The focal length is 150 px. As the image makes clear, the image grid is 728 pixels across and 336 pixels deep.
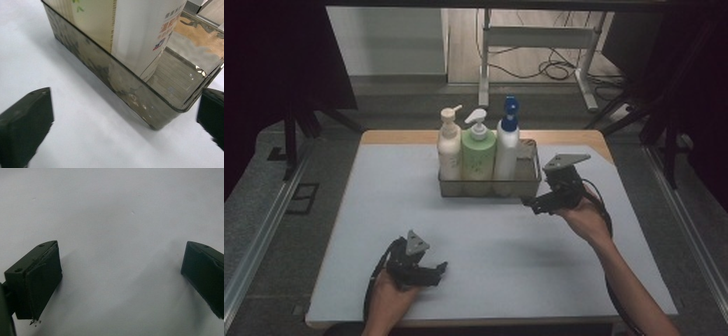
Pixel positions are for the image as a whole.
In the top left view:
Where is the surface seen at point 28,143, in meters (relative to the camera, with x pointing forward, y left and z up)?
(0.065, 0.036, -0.026)

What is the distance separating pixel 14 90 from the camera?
23.4 cm

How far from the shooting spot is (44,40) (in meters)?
0.29

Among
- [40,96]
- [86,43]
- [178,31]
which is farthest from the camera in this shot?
[178,31]

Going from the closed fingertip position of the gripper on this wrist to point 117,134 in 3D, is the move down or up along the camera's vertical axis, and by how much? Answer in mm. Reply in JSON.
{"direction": "down", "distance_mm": 63}

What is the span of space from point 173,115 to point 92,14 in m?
0.14

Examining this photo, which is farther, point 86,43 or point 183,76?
point 183,76

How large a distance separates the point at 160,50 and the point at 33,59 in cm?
21.4

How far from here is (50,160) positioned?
186mm

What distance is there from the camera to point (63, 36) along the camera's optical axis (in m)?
0.26

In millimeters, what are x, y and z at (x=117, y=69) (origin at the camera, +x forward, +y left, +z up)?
(184, -7, 17)

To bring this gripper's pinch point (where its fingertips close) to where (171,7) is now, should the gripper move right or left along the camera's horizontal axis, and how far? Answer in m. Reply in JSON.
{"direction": "right", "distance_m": 0.043}

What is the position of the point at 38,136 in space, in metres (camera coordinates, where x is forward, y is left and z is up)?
(0.072, 0.035, -0.025)

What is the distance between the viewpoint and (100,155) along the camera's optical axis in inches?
7.56

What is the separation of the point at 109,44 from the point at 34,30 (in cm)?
18.7

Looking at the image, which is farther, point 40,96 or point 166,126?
point 166,126

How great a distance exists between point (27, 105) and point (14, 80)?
0.21m

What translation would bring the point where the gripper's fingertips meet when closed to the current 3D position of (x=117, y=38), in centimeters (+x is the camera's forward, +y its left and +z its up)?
(5.5, 0.2, 5.6)

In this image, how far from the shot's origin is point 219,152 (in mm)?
201

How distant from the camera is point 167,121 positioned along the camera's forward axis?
0.18 meters

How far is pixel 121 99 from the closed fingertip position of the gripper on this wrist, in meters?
0.12

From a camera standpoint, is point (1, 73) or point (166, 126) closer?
point (166, 126)

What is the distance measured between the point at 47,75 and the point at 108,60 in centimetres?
12.0

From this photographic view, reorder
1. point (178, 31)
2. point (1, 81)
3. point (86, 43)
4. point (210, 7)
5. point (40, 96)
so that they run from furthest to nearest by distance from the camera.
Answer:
point (210, 7)
point (178, 31)
point (1, 81)
point (86, 43)
point (40, 96)

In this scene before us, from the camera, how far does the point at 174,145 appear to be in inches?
7.97

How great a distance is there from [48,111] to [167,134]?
179 mm

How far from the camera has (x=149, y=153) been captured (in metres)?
0.20
